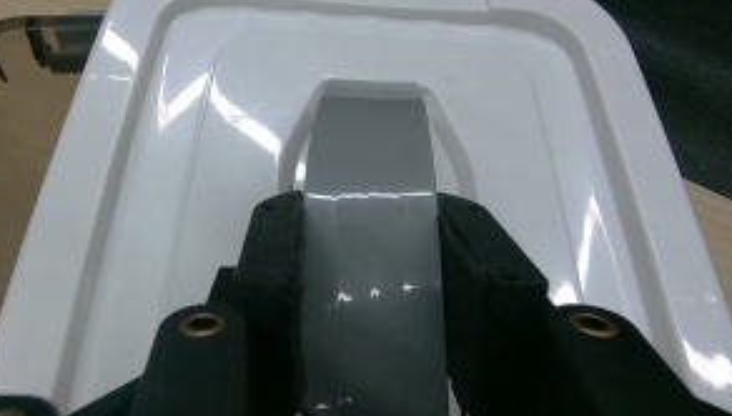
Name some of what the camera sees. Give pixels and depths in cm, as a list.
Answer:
- grey handle (372, 231): 9.4 cm

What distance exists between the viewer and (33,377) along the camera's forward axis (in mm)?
101

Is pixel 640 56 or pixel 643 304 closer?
pixel 643 304

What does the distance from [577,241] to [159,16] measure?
15.2cm

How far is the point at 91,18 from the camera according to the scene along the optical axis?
243 mm

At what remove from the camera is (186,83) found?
0.573 ft

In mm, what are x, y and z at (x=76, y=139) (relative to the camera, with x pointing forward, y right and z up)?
(153, -86, 20)

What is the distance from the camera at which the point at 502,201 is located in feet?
0.56

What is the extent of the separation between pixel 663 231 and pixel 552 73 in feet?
0.23

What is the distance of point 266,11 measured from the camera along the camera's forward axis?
0.20m

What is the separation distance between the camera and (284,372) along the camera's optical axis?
0.08 meters

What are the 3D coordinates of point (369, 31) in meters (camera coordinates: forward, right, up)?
(0.197, 0.001, 0.064)

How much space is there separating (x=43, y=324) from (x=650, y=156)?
17.5 cm

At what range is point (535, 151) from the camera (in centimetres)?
18.1

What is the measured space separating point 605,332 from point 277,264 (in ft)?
0.15

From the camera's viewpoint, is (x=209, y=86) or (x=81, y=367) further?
(x=209, y=86)

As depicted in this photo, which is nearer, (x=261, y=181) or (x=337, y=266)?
(x=337, y=266)

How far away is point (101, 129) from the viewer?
155 millimetres
